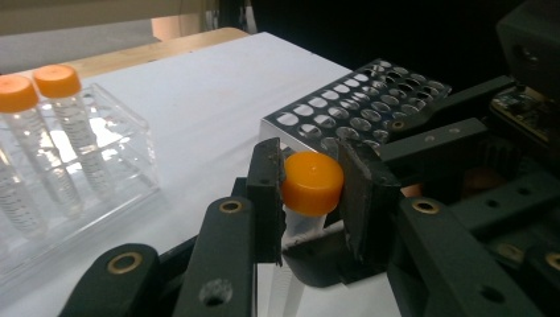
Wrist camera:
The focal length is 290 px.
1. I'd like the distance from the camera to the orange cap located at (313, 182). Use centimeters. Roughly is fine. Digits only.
9
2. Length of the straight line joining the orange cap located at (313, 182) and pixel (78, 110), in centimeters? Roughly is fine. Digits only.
16
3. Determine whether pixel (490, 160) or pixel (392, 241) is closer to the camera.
pixel (392, 241)
